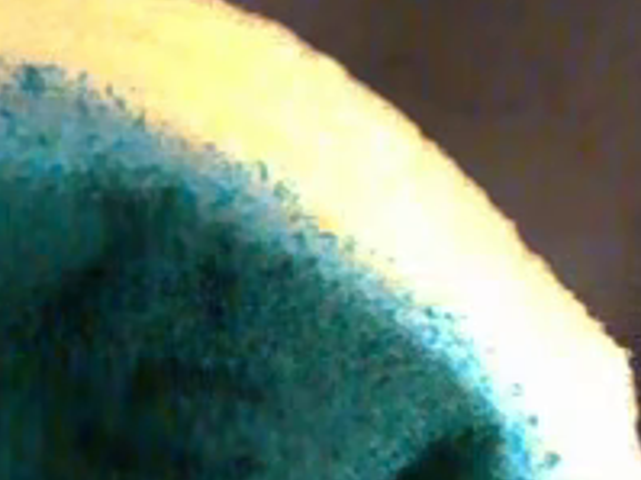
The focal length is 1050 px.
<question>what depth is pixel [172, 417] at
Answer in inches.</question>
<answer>about 2.7 in</answer>
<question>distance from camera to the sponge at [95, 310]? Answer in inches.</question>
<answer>about 2.7 in</answer>
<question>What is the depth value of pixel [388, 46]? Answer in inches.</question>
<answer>about 8.7 in</answer>
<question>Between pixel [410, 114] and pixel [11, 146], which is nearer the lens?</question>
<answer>pixel [11, 146]</answer>
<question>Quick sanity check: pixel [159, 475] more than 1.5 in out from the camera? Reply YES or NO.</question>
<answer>YES</answer>
